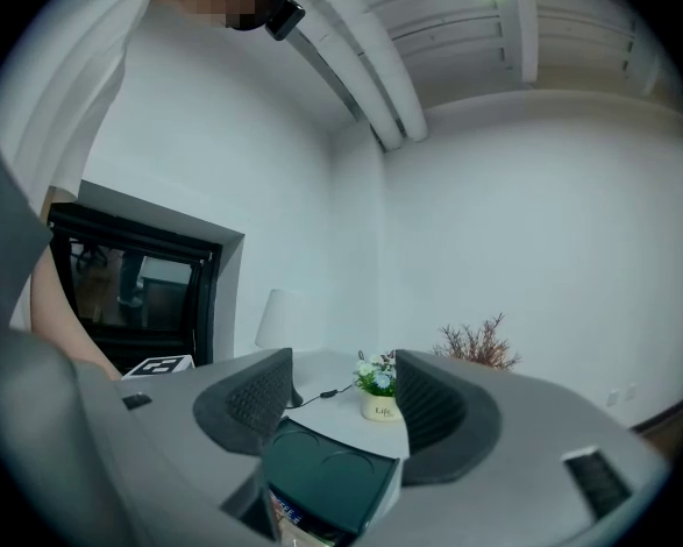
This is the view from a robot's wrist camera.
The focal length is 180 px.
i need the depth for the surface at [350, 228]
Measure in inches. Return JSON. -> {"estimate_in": 44.3}
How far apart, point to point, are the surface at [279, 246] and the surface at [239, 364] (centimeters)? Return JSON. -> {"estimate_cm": 84.9}
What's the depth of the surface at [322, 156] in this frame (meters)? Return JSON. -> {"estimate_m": 1.245}
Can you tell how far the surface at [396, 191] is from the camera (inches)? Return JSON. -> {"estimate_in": 47.2}
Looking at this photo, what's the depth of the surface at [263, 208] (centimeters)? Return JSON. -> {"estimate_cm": 79.5}
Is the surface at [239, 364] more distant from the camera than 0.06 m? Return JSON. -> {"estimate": true}
